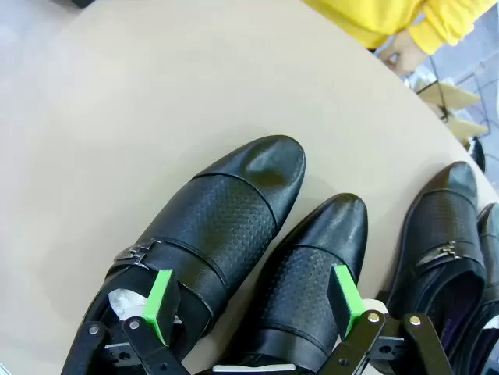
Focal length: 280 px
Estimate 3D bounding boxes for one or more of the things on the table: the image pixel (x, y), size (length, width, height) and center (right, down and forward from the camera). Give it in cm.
- black leather shoe: [214, 231]; [19.2, 7.7, 10.5]; [-2.1, 2.6, 20.6] cm

